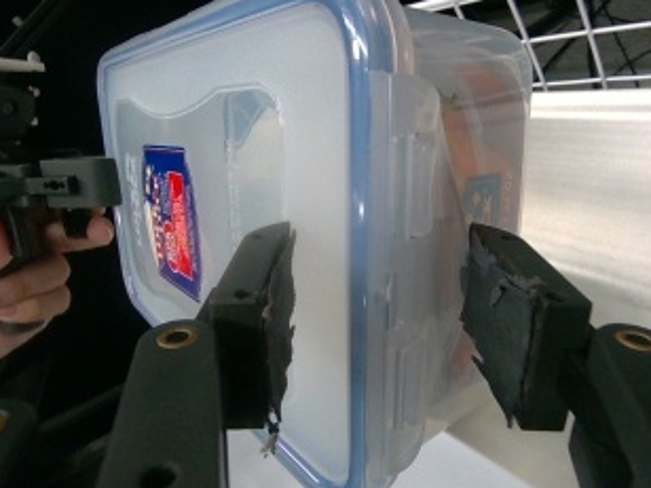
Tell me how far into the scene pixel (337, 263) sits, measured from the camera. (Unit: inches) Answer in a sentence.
Its depth is about 3.8 inches.
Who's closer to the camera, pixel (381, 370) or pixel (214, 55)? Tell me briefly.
Going with pixel (381, 370).
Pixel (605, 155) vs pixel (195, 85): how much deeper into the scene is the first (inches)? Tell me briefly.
Something like 8.1 inches.
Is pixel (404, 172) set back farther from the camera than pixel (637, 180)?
no
